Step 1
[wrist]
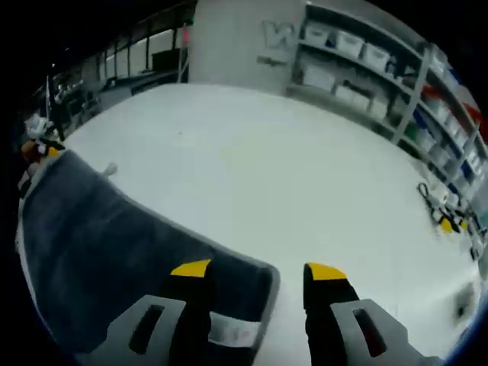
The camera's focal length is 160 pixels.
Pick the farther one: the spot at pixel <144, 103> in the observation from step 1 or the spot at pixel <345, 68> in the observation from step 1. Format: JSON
{"estimate": "spot at pixel <345, 68> in the observation from step 1"}
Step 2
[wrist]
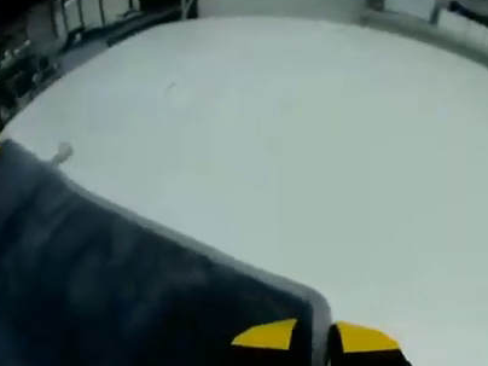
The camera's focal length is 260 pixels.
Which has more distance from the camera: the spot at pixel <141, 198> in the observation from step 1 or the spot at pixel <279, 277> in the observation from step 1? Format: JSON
{"estimate": "spot at pixel <141, 198> in the observation from step 1"}
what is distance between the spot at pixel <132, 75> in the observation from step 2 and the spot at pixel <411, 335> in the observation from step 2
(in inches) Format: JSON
{"estimate_in": 21.7}
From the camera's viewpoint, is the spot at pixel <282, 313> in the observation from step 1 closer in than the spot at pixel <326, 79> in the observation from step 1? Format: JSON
{"estimate": true}
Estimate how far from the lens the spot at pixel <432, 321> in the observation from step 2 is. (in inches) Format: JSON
{"estimate_in": 3.9}
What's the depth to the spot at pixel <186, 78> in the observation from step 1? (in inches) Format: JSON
{"estimate_in": 82.4}
